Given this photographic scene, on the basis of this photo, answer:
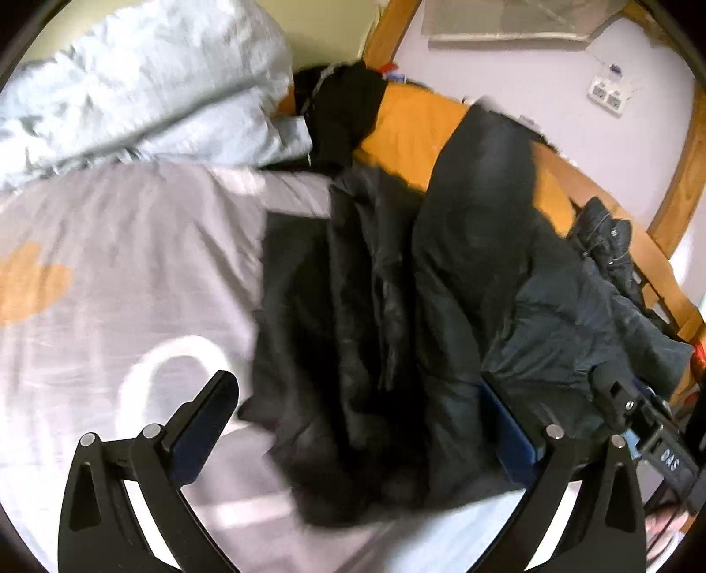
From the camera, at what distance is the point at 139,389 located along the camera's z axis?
112 mm

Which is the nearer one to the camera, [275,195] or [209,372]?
[209,372]

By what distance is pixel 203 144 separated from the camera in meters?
0.309

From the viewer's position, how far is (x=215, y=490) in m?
0.094

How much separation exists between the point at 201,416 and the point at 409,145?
22.01 inches

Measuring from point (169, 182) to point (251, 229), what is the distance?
155 mm

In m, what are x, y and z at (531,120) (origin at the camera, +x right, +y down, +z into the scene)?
(0.446, -0.431, 0.456)

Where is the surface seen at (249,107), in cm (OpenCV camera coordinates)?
(-15.6, -28.4, 31.7)

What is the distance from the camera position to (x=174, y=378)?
0.418 feet

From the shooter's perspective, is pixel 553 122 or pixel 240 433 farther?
pixel 553 122

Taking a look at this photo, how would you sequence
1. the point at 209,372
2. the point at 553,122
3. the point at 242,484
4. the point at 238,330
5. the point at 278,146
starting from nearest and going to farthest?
the point at 242,484 < the point at 209,372 < the point at 238,330 < the point at 278,146 < the point at 553,122

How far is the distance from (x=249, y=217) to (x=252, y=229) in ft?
0.073

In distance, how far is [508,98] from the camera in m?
0.478

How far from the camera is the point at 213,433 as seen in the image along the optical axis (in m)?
0.080

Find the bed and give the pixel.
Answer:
(110, 282)

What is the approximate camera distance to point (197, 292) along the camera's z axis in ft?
0.583

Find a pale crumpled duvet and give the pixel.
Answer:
(141, 84)

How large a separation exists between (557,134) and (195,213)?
0.741 m

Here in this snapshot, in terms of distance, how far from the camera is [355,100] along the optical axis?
0.501 meters
